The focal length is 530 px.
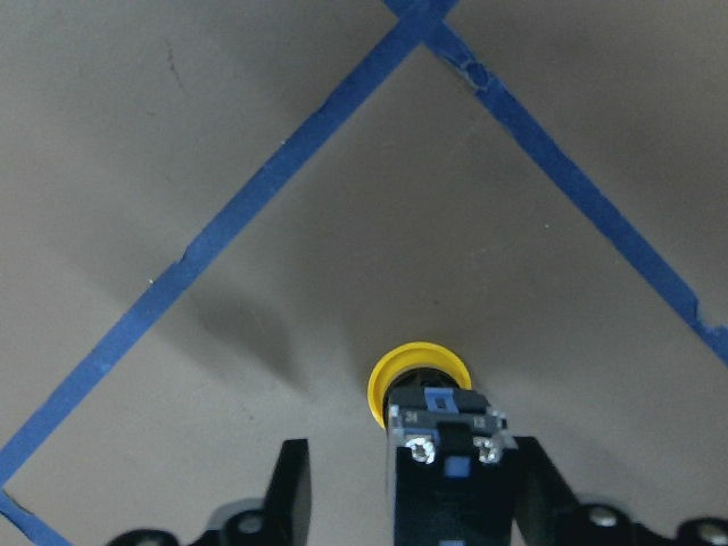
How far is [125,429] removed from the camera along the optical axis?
0.705 ft

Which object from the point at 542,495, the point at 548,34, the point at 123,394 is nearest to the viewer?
the point at 542,495

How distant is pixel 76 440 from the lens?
8.49 inches

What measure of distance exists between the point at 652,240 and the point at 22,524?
28.2 centimetres

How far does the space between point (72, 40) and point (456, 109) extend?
0.449 feet

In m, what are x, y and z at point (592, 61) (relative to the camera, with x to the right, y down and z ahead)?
(0.077, -0.075, 0.188)

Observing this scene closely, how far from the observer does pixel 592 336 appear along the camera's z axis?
8.24 inches

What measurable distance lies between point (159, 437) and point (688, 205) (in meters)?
0.23

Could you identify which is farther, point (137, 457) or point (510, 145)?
point (137, 457)

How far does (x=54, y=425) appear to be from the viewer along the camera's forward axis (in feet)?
0.70

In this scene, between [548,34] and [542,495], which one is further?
[548,34]

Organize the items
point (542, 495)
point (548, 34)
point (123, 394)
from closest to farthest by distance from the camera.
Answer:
point (542, 495) → point (548, 34) → point (123, 394)

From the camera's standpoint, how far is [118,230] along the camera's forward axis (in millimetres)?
199

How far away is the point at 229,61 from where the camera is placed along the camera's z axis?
18.7 cm

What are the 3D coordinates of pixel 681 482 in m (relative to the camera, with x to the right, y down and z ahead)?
(0.130, 0.089, 0.224)

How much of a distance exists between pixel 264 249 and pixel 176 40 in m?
0.08

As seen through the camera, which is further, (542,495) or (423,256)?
(423,256)

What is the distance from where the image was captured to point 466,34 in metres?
0.19

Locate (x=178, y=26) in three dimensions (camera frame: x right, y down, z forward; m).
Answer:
(-0.068, -0.085, 0.184)

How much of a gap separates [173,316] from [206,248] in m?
0.03

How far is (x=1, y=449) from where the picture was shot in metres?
0.21

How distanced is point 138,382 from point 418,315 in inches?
4.48

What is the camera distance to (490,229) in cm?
20.0
